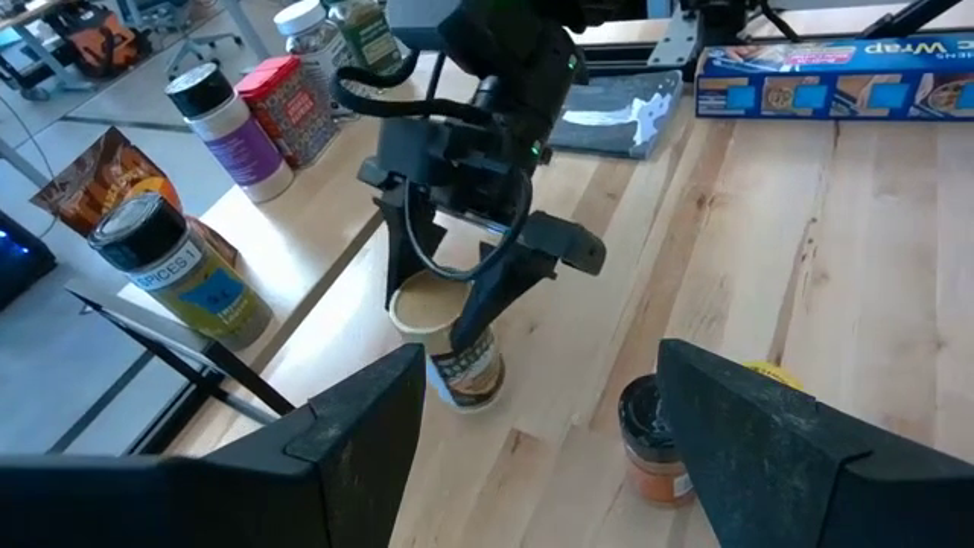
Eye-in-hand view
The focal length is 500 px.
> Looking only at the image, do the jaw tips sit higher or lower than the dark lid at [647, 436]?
Higher
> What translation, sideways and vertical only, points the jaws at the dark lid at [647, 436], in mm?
Right by 73mm, down by 113mm
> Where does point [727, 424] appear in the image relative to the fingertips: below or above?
Below
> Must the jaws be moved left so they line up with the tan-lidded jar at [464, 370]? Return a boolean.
True
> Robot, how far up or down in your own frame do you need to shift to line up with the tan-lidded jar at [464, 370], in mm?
Down by 121mm
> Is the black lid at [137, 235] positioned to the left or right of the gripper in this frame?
Left
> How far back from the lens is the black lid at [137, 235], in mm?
Roughly 255mm
